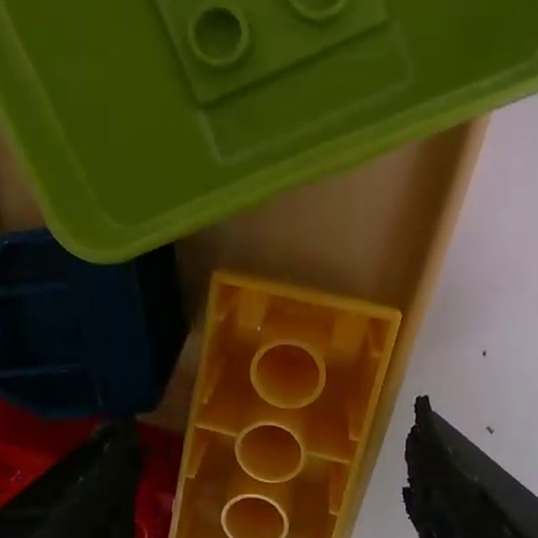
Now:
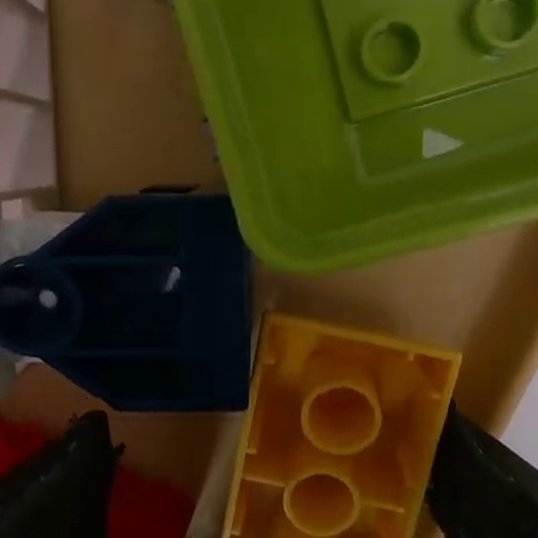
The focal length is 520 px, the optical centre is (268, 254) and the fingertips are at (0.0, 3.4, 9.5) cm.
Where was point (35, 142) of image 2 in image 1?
out of view
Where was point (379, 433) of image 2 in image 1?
[324, 388]
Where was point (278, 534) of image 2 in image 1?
[234, 480]
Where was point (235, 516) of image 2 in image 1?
[190, 460]
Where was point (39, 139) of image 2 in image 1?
out of view
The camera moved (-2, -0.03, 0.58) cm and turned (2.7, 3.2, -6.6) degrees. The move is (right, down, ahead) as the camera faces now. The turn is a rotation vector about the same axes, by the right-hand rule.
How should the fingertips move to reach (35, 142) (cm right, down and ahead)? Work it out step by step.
In image 1: out of view, so can't triangulate
Estimated depth: about 9.4 cm
Right of the camera = (x - centre x) * depth / focal length = (35 - 268) * 9.4 / 520 = -4.2 cm
Down from the camera = (y - centre y) * depth / focal length = (142 - 254) * 9.4 / 520 = -2.0 cm
Offset = (right, down, depth) - fingertips = (-4.2, -2.0, 9.4) - (0.0, 3.4, 9.5) = (-4.2, -5.4, -0.1) cm
Would closing now pinch that exact spot? no
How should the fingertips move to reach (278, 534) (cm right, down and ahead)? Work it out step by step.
In image 1: (234, 480)
Lens distortion: small
With the camera's turn undone = (234, 480) rotated by (-2.7, -3.2, 6.6) degrees = (176, 504)
Parallax in x = 176 - 278 = -102 px
Pixels from centre = 176 - 268 = -92 px
Depth = (focal length * move right - pixels from centre * move ahead) / parallax = (520 * (-2) - (-92) * 0.58) / (-102) = (-1040 - (-53.36)) / (-102) = -986.64 / (-102) = 9.7 cm
Right of the camera = (x - centre x) * depth / focal length = (278 - 268) * 9.7 / 520 = 0.2 cm
Down from the camera = (y - centre y) * depth / focal length = (534 - 254) * 9.7 / 520 = 5.2 cm
Offset = (right, down, depth) - fingertips = (0.2, 5.2, 9.7) - (0.0, 3.4, 9.5) = (0.2, 1.8, 0.2) cm
Would closing now pinch that exact spot? maybe
